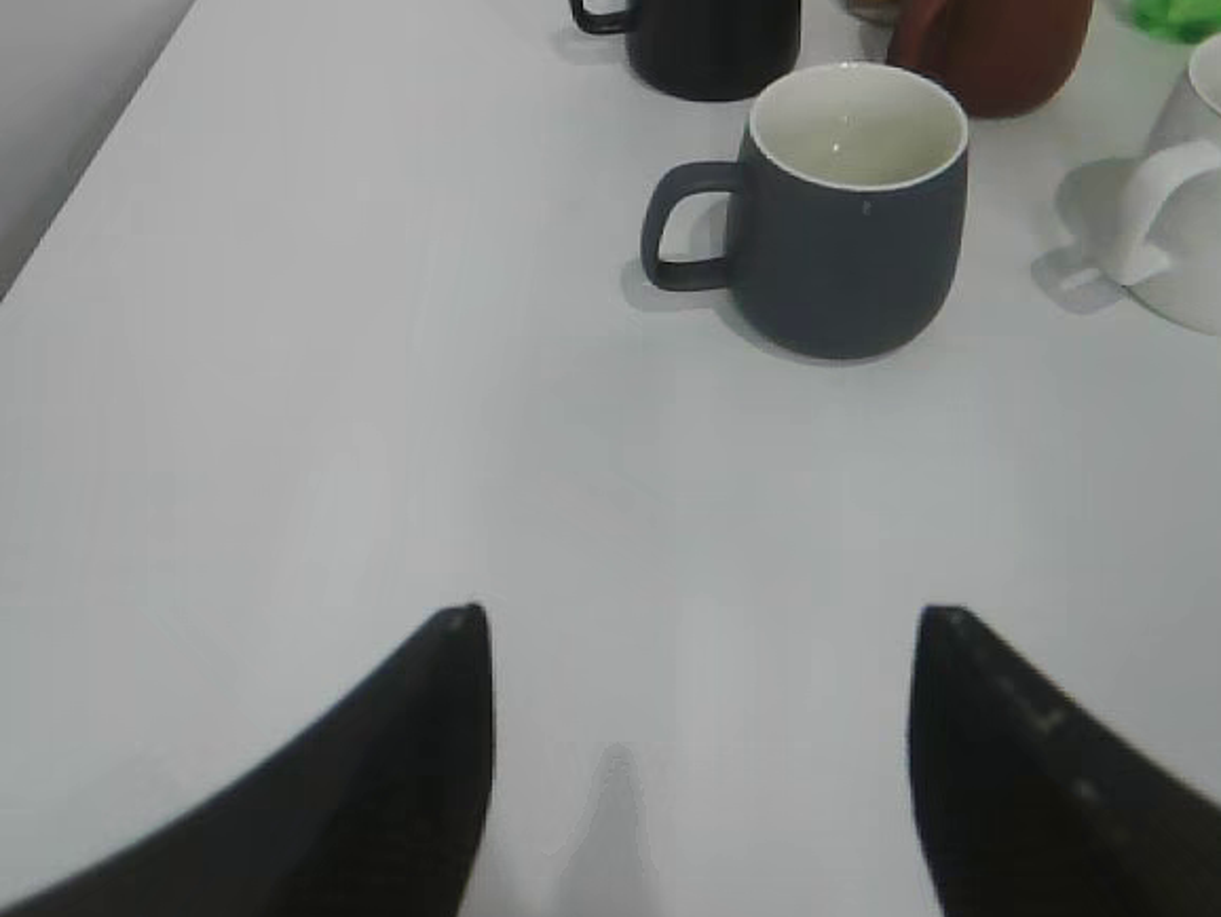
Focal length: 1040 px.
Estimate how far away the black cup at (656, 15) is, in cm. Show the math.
True size ≈ 11.1 cm
Endpoints: (573, 15), (799, 15)
Size in pixels = 799 − 573 = 226 px
Distance = focal length × true size / size in pixels = 1040 × 11.1 / 226 = 51.1 cm
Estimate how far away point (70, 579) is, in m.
0.334
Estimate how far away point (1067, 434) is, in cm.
37.4
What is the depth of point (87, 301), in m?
0.422
